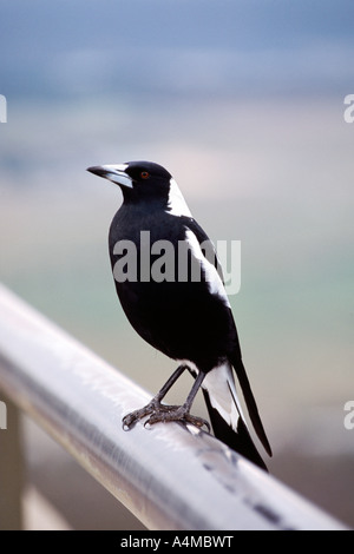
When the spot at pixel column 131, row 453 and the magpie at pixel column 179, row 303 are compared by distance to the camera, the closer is the spot at pixel column 131, row 453.
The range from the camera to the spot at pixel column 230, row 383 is 1.49 m.
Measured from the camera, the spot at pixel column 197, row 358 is 1.45 m away.
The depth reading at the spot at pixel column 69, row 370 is 1.18 m.
